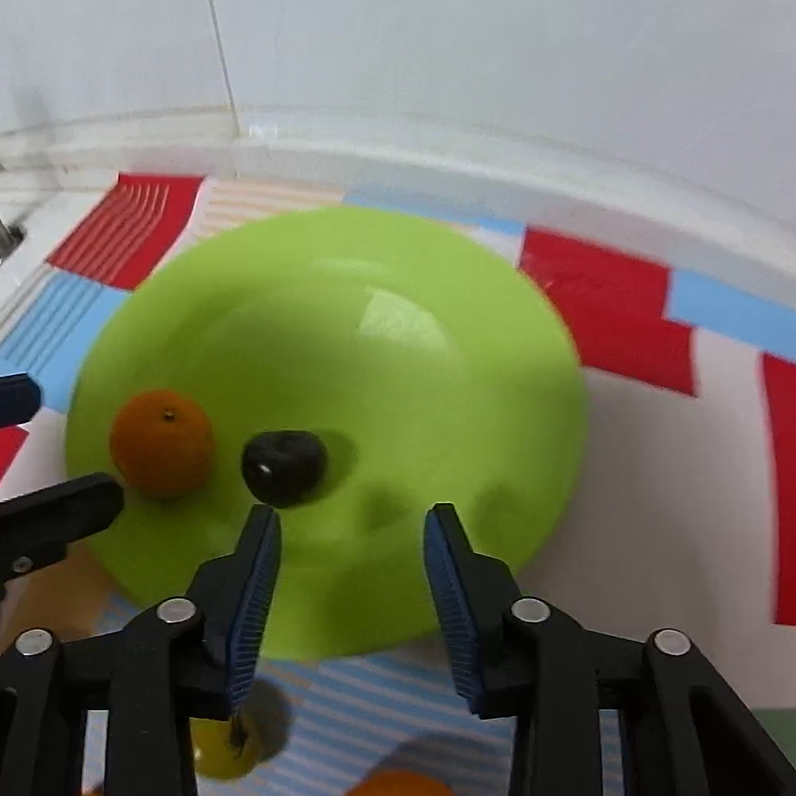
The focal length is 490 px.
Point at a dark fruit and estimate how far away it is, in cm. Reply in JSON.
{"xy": [285, 465], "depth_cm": 16.8}
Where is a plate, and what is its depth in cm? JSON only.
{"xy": [377, 332], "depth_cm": 22.1}
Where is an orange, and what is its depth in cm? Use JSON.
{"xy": [161, 433], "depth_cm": 16.0}
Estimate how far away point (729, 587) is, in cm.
14.2
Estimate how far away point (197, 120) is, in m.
0.282
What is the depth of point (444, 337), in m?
0.214
